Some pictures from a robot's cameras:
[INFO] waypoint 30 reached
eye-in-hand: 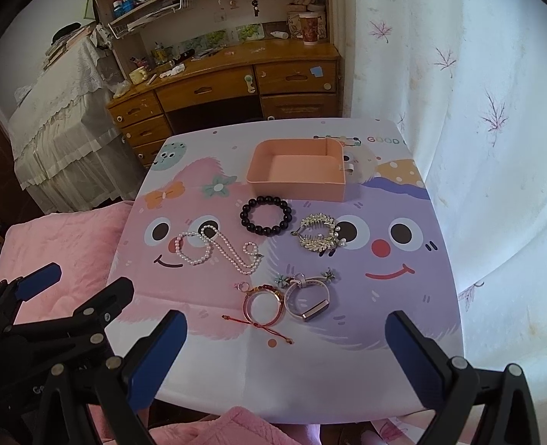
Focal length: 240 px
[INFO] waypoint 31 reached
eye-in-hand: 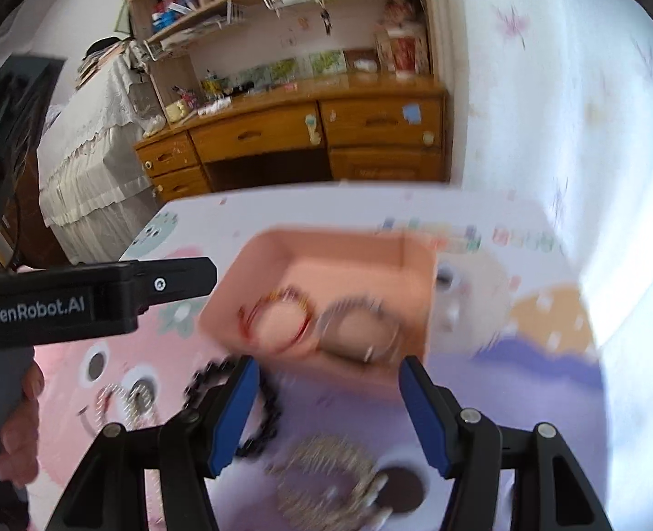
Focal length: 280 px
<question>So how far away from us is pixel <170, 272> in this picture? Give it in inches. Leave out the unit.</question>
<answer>4.1</answer>
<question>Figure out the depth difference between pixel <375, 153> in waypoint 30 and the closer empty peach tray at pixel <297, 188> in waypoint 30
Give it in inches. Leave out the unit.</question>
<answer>2.9</answer>
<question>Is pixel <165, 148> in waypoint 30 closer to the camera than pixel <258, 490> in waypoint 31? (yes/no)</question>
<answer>no</answer>
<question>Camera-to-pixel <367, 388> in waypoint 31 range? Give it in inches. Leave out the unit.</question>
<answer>6.7</answer>
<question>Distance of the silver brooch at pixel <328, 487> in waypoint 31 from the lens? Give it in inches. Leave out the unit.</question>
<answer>5.7</answer>
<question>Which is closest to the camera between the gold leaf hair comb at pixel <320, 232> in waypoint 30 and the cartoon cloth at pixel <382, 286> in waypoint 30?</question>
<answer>cartoon cloth</answer>
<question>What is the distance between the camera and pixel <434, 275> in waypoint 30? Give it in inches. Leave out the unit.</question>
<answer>12.4</answer>
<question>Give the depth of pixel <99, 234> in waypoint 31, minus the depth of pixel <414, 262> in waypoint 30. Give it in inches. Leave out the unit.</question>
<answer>35.9</answer>
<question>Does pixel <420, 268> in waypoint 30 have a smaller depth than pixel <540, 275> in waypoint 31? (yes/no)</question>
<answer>no</answer>
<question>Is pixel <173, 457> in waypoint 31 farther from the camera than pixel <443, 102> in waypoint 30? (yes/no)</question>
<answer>no</answer>
